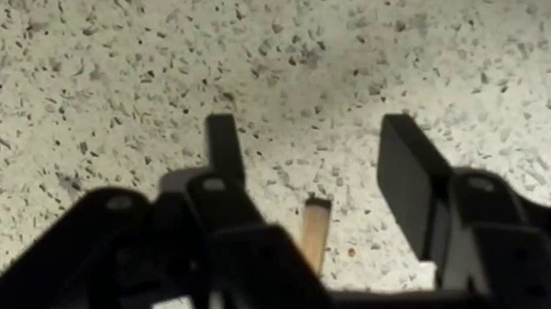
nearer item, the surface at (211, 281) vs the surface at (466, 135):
the surface at (211, 281)
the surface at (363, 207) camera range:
24.0 cm
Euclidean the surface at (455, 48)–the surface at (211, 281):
15.4 cm
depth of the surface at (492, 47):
22.9 cm
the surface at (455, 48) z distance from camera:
23.0 cm
